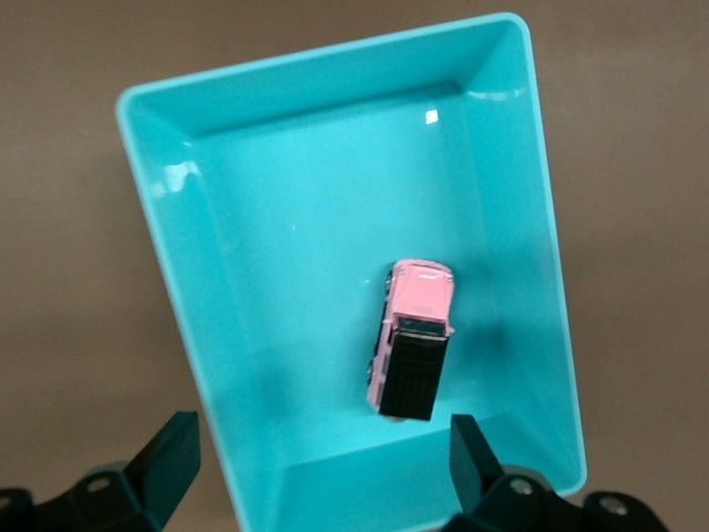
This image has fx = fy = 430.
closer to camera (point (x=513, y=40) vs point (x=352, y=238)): point (x=513, y=40)
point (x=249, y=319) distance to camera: 35.9 centimeters
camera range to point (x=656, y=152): 36.4 centimeters
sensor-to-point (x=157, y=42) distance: 31.9 centimeters
